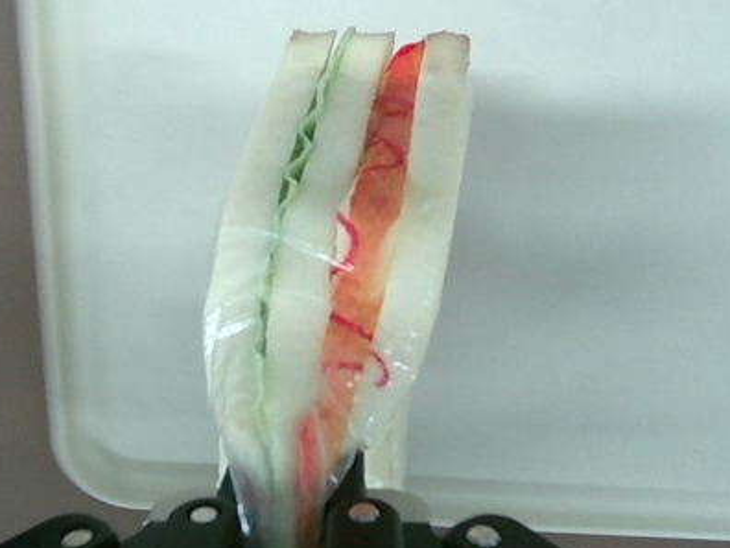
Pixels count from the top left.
Input: So is the smooth tray seen at (x=649, y=220) further from the camera than 70 cm, would you say?
A. Yes
B. No
Output: B
Input: How far off is pixel (x=502, y=323) from whoever took this picture?
A. 57.9 cm
B. 30.4 cm
Output: B
Input: Estimate depth: pixel (x=577, y=493).
A. 20.2 cm
B. 33.9 cm
Output: B
Input: Out of pixel (x=89, y=227) and pixel (x=384, y=237), which is closer in?
A. pixel (x=89, y=227)
B. pixel (x=384, y=237)
Output: B
Input: Measure the straight-line distance from pixel (x=89, y=227) to the smooth tray seen at (x=649, y=220).
A. 3.2 cm
B. 22.5 cm
C. 11.7 cm
D. 6.1 cm
Output: B
Input: What is the distance between pixel (x=590, y=369) and pixel (x=37, y=30), measured point to point?
A. 55.4 cm
B. 80.8 cm
C. 26.1 cm
D. 38.0 cm
Output: C
Input: Is it the case that pixel (x=590, y=369) is closer to the camera than pixel (x=37, y=30)?
A. No
B. Yes
Output: A
Input: Depth of pixel (x=19, y=541) from the viewer?
A. 3.7 cm
B. 2.1 cm
C. 11.2 cm
D. 6.4 cm
Output: C
